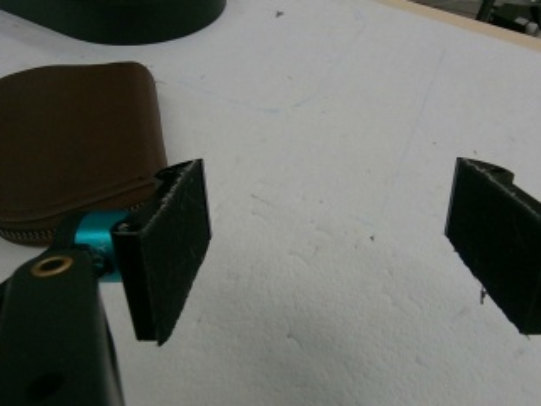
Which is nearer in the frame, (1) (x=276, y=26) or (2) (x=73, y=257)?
(2) (x=73, y=257)

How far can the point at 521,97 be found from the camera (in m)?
0.257

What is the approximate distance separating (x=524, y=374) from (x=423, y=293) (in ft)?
0.161

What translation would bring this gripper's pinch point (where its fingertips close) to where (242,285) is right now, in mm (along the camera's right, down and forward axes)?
(-30, 30, 52)

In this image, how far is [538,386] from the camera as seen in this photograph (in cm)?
13.8

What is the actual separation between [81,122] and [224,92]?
0.310 feet

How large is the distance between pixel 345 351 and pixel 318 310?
0.020 meters

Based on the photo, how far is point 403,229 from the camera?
18.3cm

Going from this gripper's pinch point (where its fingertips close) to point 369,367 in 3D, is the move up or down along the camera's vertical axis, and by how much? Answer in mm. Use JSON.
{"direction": "down", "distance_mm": 59}

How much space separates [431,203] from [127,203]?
6.00 inches

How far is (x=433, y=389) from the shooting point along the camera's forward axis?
137 mm

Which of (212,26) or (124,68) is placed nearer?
(124,68)

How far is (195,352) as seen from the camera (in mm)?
146

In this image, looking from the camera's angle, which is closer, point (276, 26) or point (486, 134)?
point (486, 134)

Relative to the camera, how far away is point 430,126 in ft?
0.766

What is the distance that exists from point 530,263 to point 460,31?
0.312m

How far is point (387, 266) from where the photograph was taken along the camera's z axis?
0.170 meters

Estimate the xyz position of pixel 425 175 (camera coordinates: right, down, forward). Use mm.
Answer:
(90, -16, 207)

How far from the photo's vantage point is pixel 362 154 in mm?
216

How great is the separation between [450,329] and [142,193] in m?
0.146

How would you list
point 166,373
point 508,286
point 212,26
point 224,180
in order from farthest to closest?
point 212,26 → point 224,180 → point 166,373 → point 508,286

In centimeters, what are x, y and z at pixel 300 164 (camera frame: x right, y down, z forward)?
(1.7, -2.2, 20.9)

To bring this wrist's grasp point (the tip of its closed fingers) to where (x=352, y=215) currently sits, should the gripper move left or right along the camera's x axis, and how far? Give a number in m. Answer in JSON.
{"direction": "right", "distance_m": 0.025}

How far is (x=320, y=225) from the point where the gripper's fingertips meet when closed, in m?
0.073

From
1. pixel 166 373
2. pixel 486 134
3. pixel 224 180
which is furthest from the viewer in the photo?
pixel 486 134

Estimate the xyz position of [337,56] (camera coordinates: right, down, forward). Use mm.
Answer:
(52, -113, 281)

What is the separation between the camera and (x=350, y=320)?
0.505 ft
